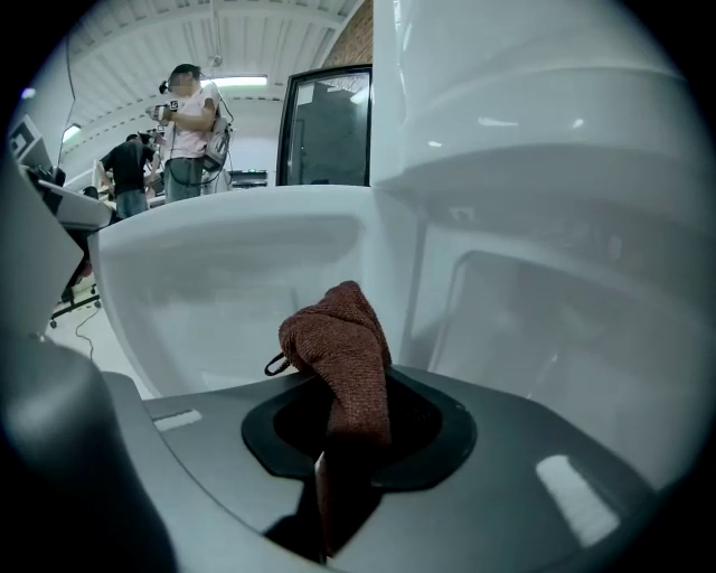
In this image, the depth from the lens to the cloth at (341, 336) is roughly 0.085 metres.
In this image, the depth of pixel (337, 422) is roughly 0.068 metres.
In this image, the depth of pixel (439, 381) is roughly 0.072 metres.
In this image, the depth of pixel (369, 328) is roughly 0.094 metres.
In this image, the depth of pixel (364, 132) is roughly 0.474 metres.
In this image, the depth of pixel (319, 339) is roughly 0.082 metres.
